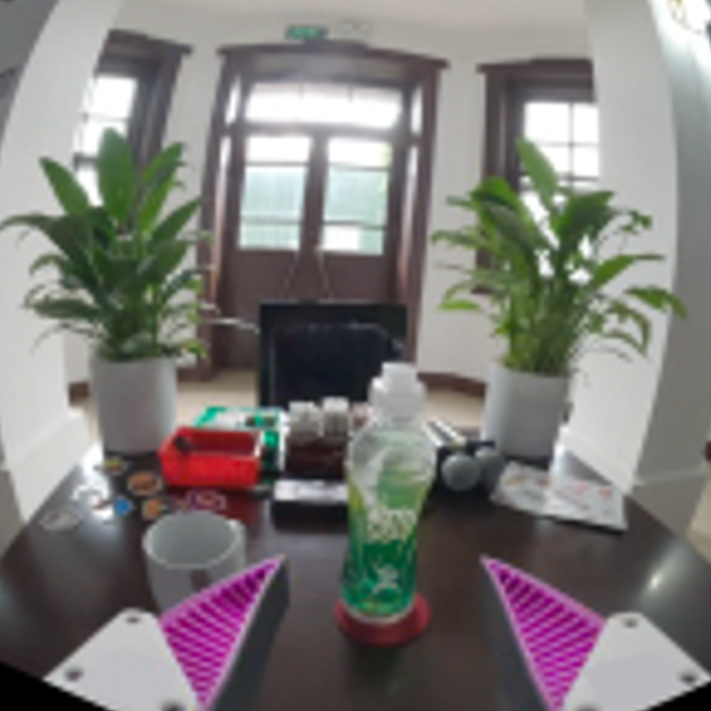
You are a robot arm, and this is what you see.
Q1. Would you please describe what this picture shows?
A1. A gripper with two magenta ribbed fingers faces a dark table holding a green-labelled bottle on a red coaster, a light-coloured mug, a red container and other small items, with two potted plants and a glazed double door beyond.

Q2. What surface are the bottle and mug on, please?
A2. They are on a dark, shiny tabletop, with the bottle resting on a red coaster.

Q3. How much depth separates the spot @ x=448, y=688 from pixel x=585, y=125 (cm)? Roughly is fine.
A3. Pixel x=585, y=125 sits 272cm further back.

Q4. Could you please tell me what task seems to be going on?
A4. Possibly reaching for a bottle

Q5. How far is pixel x=527, y=66 from where the picture was taken (cm)? Roughly is fine.
A5. It's about 302cm away.

